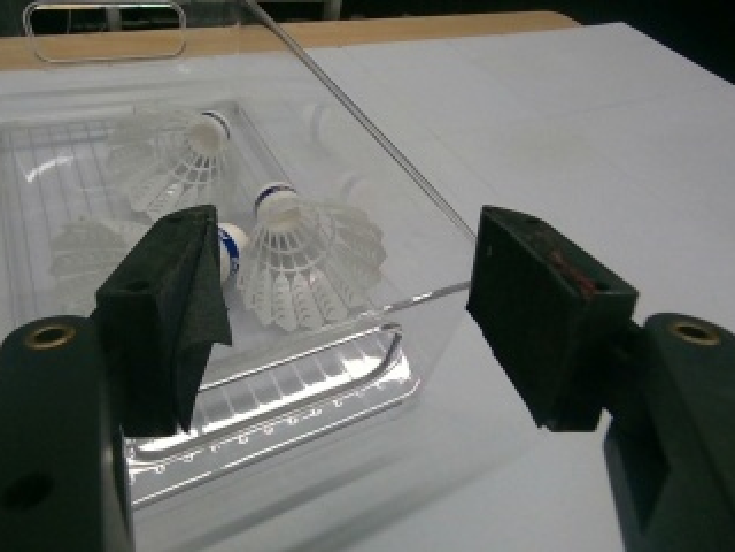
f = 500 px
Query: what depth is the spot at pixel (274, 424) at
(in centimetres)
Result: 16.3 cm
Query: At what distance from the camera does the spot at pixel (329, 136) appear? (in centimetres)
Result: 24.5 cm
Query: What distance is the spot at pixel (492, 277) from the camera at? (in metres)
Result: 0.103 m
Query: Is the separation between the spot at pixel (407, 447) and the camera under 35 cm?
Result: Yep
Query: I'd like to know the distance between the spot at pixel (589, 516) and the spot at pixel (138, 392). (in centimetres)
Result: 18.4 cm
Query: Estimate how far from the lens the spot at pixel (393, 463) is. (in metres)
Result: 0.191 m
